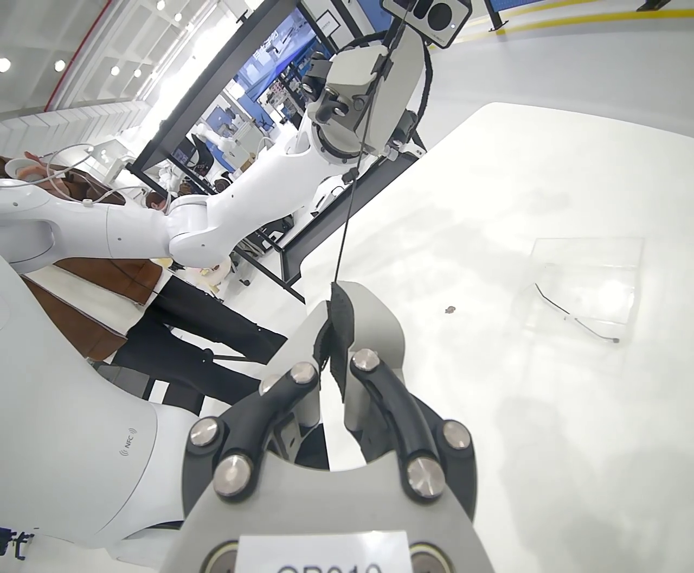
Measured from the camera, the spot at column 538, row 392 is 9 inches away.
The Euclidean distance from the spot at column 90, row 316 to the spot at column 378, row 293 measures 30 inches.
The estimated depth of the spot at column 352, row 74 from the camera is 6 inches.
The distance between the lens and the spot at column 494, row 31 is 75 inches.
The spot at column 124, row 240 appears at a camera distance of 16 inches.
